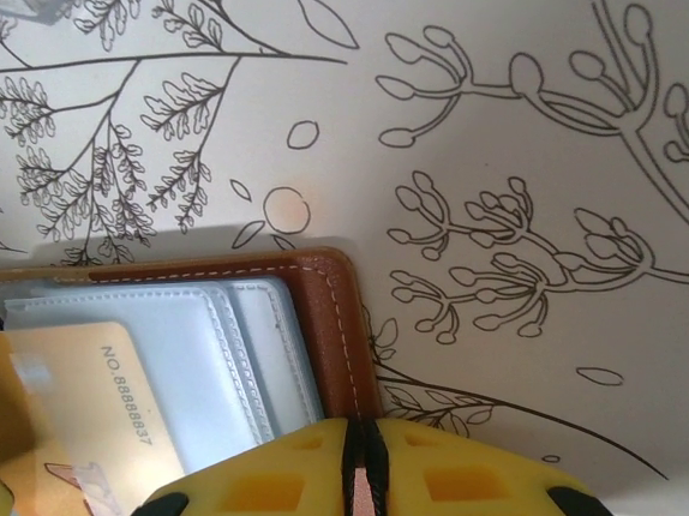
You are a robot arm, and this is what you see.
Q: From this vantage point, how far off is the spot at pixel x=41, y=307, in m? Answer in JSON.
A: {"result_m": 0.097}
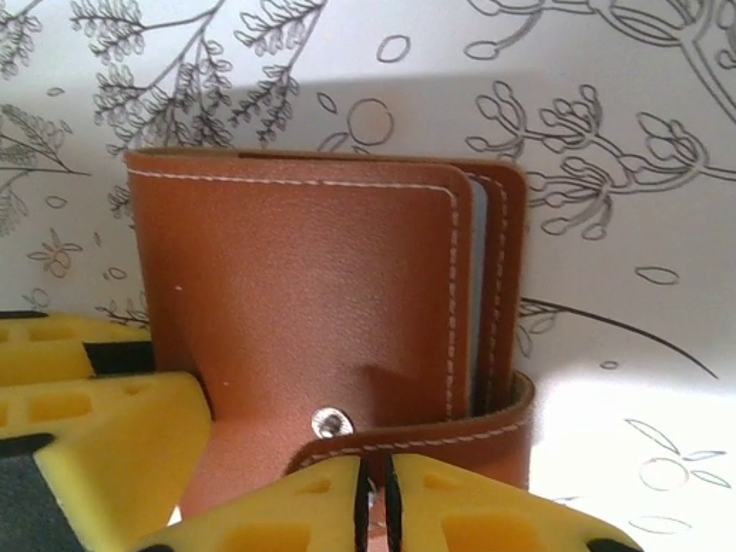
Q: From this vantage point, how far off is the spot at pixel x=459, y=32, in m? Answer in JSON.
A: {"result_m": 0.095}
